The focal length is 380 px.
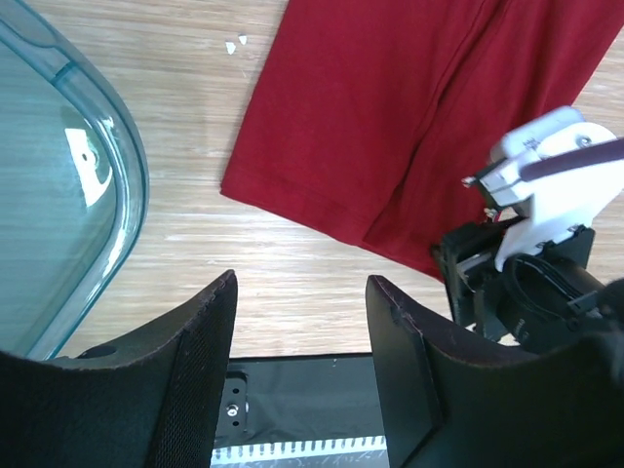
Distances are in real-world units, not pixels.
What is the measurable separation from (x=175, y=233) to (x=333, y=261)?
0.13 m

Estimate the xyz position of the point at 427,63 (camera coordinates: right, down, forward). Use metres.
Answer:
(0.086, -0.129, 0.286)

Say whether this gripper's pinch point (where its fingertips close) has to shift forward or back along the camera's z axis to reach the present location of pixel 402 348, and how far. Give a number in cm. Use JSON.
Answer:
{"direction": "back", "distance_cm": 5.2}

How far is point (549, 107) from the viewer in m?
0.31

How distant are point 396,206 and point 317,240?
0.237 feet

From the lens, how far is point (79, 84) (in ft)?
0.60

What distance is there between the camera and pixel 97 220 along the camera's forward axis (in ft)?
0.94

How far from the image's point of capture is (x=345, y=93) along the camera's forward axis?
284 mm

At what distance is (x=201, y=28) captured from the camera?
0.838ft

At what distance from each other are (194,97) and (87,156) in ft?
0.29

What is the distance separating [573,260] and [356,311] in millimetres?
183

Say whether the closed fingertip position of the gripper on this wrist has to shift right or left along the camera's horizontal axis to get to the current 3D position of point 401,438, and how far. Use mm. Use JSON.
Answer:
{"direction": "right", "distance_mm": 26}

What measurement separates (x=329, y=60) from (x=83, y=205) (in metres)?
0.21

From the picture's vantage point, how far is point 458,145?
1.014 feet

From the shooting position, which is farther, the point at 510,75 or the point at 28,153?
the point at 510,75

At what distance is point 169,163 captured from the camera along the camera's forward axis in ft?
0.93

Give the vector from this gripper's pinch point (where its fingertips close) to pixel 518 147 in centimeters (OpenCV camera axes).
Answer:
(9.8, -5.9, 2.5)

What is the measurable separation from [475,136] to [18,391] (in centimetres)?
32.8

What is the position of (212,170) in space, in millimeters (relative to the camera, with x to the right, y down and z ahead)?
(-76, -50, 290)

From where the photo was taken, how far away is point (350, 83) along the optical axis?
283 millimetres

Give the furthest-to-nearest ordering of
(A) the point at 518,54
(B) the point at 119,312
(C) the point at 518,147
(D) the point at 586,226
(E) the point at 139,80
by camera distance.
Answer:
(B) the point at 119,312
(A) the point at 518,54
(E) the point at 139,80
(D) the point at 586,226
(C) the point at 518,147

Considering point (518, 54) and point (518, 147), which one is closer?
point (518, 147)

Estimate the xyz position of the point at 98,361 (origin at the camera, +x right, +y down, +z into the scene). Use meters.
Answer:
(-0.038, 0.022, 0.068)

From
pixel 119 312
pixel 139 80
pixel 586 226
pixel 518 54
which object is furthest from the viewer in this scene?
pixel 119 312

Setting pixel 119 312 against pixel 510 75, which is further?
pixel 119 312

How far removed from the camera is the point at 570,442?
42 millimetres

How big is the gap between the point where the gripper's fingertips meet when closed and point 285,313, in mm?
203
